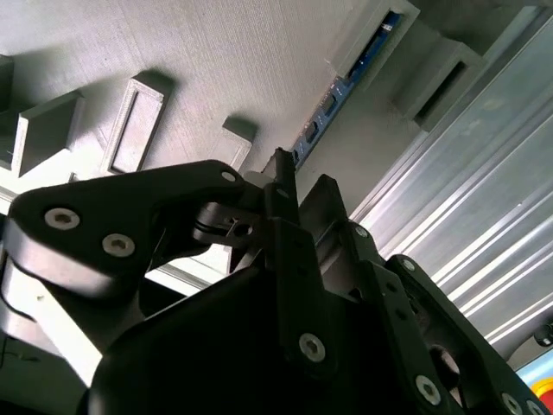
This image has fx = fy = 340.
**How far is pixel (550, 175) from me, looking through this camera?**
The depth is 19.4 cm.

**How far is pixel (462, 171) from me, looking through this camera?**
The depth is 19.4 cm.

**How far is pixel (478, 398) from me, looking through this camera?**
The depth is 8.2 cm.

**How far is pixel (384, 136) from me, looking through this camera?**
The depth is 18.0 cm.

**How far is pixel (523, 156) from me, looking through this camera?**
The depth is 18.8 cm.

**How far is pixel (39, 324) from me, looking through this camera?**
The depth is 7.9 cm.

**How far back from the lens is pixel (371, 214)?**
Looks like 21.2 cm.

